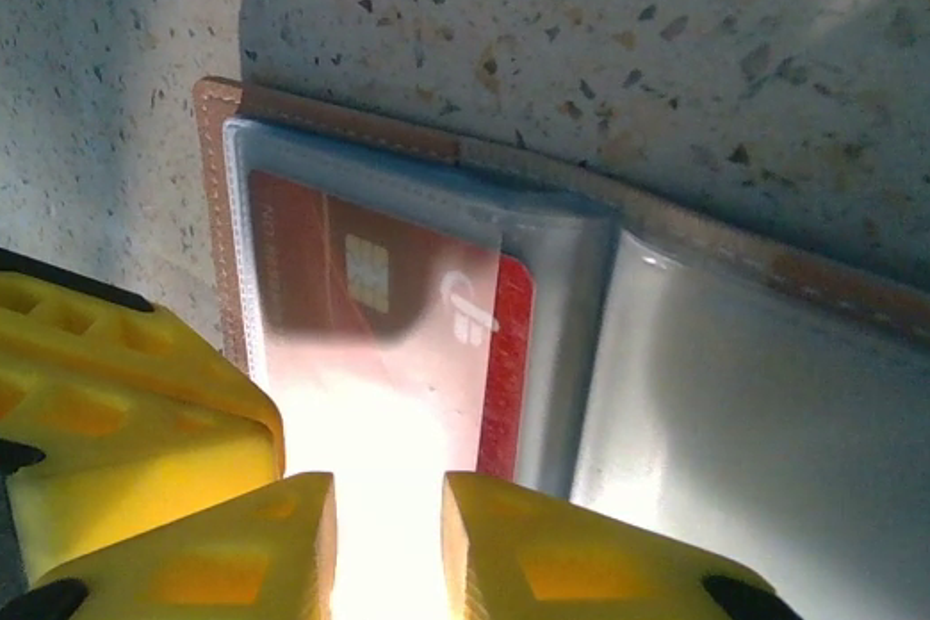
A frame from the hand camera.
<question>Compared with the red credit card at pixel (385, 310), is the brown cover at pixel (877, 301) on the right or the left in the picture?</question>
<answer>right</answer>
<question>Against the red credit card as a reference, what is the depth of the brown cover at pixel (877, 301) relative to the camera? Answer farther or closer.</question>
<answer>closer</answer>
